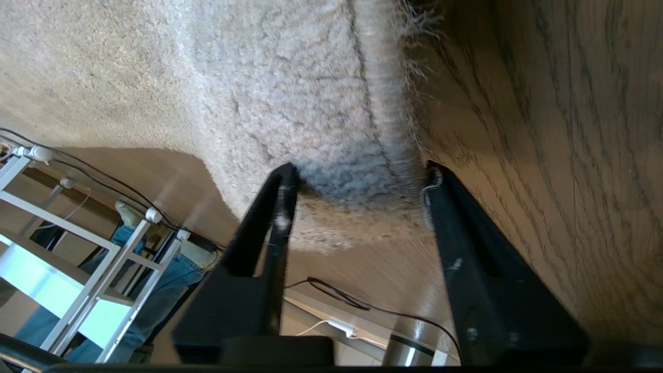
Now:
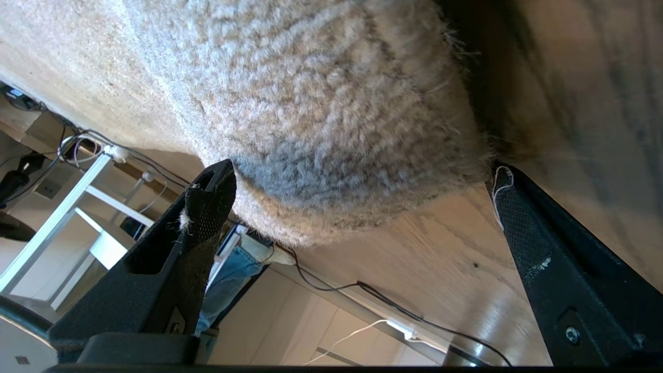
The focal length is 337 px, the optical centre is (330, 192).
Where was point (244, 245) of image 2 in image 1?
[184, 251]
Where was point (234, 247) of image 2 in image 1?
[174, 254]
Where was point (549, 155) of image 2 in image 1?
[507, 129]
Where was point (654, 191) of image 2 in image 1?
[566, 150]
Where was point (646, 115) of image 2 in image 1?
[564, 100]
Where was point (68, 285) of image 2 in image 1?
out of view
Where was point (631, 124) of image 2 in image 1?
[556, 106]
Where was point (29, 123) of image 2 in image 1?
out of view
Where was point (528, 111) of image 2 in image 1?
[498, 98]
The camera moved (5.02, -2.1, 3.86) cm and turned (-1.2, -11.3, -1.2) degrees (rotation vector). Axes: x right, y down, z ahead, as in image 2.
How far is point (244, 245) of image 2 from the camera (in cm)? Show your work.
Same point in image 1: (184, 251)
Lens distortion: small
Corrected for the turn = (184, 251) rotated by (1.2, 11.3, 1.2) degrees = (257, 238)
Shift in x = 257 - 244 = 13 px
Pixels from centre = 257 - 330 = -73 px
Depth = (focal length × move right - pixels from centre × move ahead) / shift = (337 × 5.02 - (-73) × 3.86) / 13 = (1691.74 - (-281.78)) / 13 = 1973.52 / 13 = 151.8 cm
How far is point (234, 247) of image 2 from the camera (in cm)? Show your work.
Same point in image 1: (174, 254)
Lens distortion: small
Corrected for the turn = (174, 254) rotated by (1.2, 11.3, 1.2) degrees = (248, 240)
Shift in x = 248 - 234 = 14 px
Pixels from centre = 248 - 330 = -82 px
Depth = (focal length × move right - pixels from centre × move ahead) / shift = (337 × 5.02 - (-82) × 3.86) / 14 = (1691.74 - (-316.52)) / 14 = 2008.26 / 14 = 143.4 cm
